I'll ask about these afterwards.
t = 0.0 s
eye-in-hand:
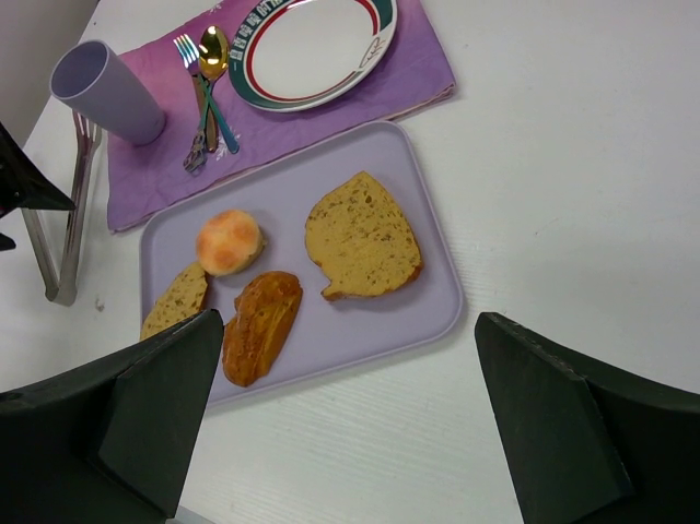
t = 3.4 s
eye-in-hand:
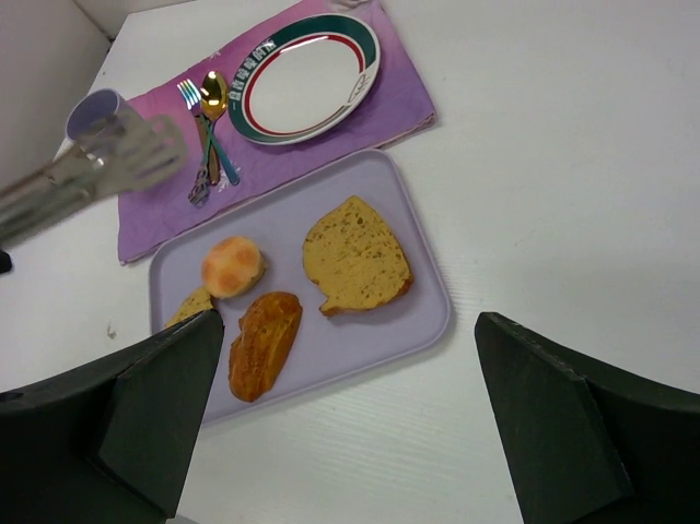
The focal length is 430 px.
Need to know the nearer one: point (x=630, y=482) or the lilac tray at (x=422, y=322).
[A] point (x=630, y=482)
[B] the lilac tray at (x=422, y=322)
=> A
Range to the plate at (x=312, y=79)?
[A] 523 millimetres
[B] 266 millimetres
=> A
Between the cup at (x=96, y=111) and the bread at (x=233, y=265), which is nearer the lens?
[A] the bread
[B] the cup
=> A
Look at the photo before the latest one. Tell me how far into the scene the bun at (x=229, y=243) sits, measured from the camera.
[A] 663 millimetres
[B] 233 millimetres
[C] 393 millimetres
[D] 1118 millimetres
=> C
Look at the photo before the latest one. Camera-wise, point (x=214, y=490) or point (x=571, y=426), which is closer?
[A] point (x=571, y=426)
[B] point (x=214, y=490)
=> A
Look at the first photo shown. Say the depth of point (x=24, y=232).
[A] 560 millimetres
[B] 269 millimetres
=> A
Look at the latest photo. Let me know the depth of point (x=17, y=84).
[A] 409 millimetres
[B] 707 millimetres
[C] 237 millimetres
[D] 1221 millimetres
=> B
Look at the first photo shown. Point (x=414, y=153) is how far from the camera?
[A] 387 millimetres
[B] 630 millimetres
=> A
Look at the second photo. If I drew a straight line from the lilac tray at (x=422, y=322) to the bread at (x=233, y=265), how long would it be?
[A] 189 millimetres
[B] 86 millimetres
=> A
